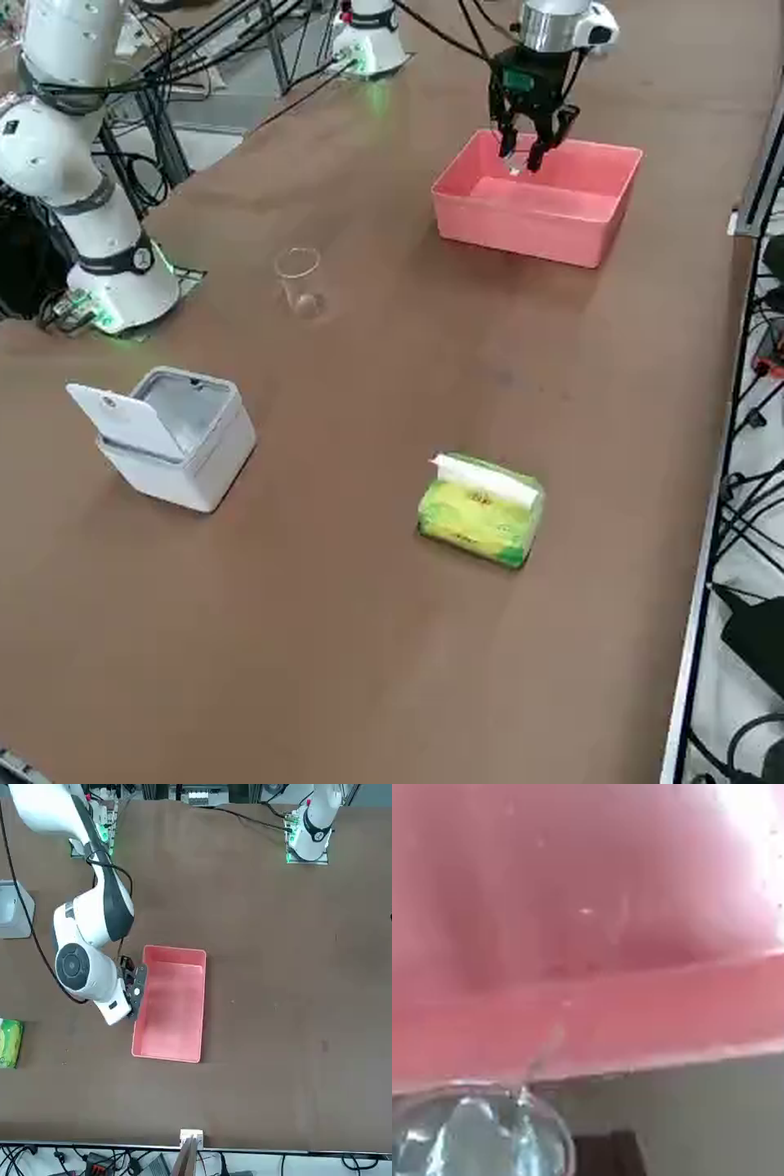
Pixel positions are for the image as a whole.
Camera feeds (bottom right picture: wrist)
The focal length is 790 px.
How much more distant from the viewpoint is the point at [508, 939] than the waste liquid container near [543, 1036], in inches? approximately 2.5 in
How far off is the point at [622, 1004] from whoever took this picture, in inches? approximately 12.1 in
How far is the point at [723, 1087] away from the waste liquid container near [543, 1036], in inches? approximately 4.1 in
Depth estimate for the point at [604, 1091], please. (Unit: inches) approximately 14.0 in
What is the distance between the point at [508, 939] and the point at [604, 1091], measured point to point, in inches? approximately 3.2 in
What's the depth to the point at [453, 866], in inches? approximately 13.4 in
Work out how far the point at [667, 935] is from the camera's viewpoint. (Unit: inches) approximately 13.3 in
please estimate depth for the point at [723, 1087]
(Unit: inches) approximately 13.8 in
